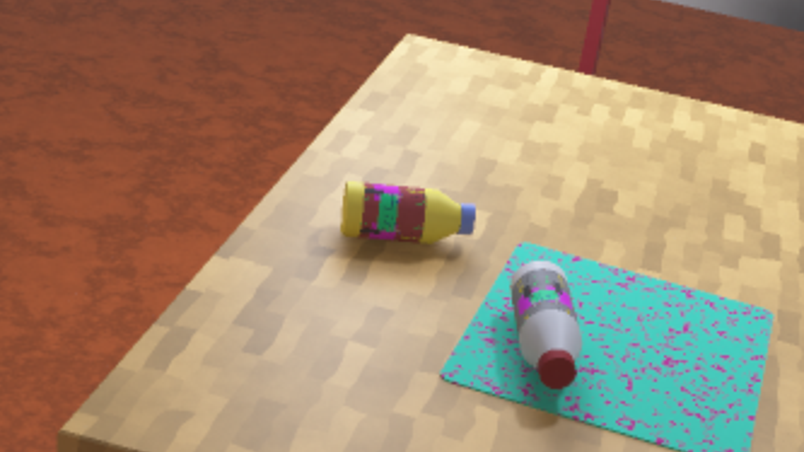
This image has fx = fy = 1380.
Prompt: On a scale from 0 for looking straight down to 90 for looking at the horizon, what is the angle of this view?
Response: Approximately 63°.

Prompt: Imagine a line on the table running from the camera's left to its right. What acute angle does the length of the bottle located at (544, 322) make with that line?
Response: Approximately 89°.

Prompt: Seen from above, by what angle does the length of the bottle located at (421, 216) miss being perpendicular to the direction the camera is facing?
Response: Approximately 4°.

